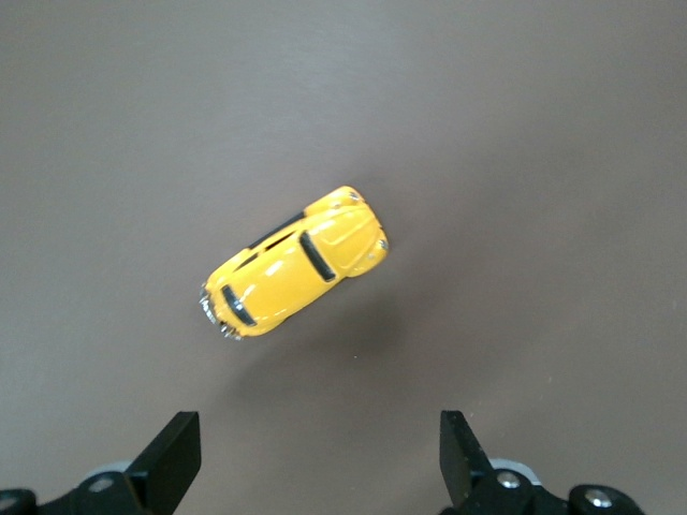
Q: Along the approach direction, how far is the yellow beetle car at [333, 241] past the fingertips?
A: ~5.8 cm
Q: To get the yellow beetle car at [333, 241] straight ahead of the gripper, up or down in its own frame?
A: up
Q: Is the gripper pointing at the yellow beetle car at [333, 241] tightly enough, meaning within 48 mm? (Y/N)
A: N
